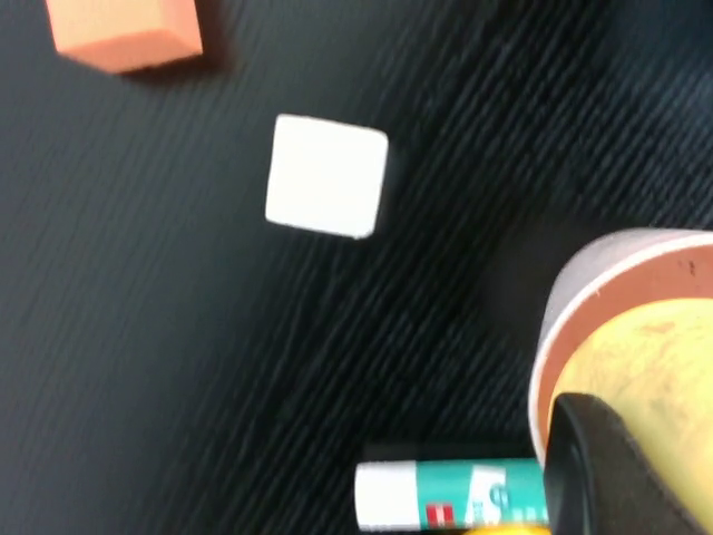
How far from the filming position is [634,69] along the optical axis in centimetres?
23.8

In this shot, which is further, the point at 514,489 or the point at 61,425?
the point at 61,425

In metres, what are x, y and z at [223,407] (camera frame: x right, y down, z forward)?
(-0.053, 0.052, 0.267)

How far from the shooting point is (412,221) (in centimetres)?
25.2

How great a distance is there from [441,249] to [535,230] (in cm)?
3.4

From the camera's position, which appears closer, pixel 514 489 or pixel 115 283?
pixel 514 489

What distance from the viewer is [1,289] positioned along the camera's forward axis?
0.28m

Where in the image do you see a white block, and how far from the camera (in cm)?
(326, 175), 23.1 cm

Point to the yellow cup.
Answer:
[657, 368]

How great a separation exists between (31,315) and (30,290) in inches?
0.41

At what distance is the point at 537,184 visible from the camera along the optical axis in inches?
9.64

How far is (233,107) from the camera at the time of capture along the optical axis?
0.861 feet

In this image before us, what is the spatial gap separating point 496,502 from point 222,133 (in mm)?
169

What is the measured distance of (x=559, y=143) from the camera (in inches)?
9.57

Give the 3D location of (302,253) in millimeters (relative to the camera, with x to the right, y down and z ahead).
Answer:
(-22, -8, 260)

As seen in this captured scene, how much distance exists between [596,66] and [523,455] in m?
0.14

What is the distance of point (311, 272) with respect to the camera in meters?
0.26

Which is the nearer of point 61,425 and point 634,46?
point 634,46

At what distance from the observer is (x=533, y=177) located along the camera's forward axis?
245 mm
